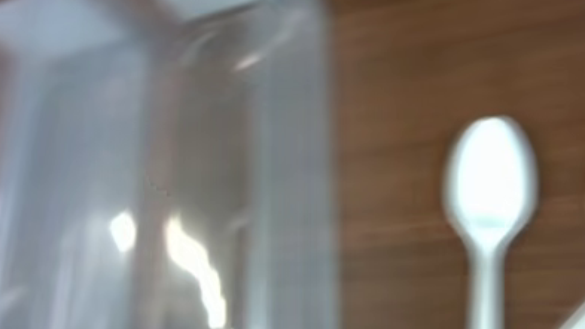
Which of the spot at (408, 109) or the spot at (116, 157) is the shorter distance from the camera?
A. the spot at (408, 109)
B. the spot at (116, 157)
A.
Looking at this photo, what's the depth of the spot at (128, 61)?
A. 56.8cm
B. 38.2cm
B.
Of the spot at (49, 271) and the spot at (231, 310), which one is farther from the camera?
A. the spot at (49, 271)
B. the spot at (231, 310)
A.
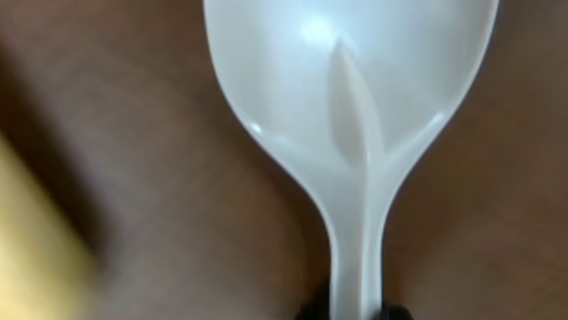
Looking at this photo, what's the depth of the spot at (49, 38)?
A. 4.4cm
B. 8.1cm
B.
